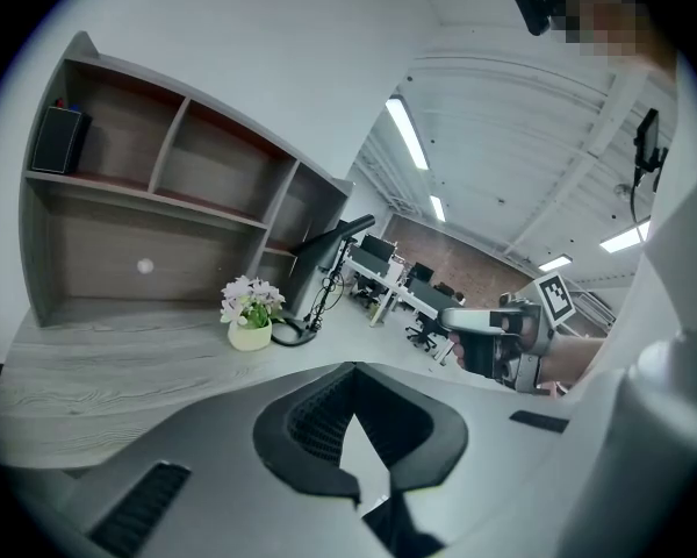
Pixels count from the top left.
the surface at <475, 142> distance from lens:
155.6 centimetres
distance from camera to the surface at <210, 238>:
47.0 centimetres
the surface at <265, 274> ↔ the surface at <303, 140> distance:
54.0 centimetres
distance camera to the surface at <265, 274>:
69.2 centimetres
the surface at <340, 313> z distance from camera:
261.8 centimetres
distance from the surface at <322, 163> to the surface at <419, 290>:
216.5 centimetres
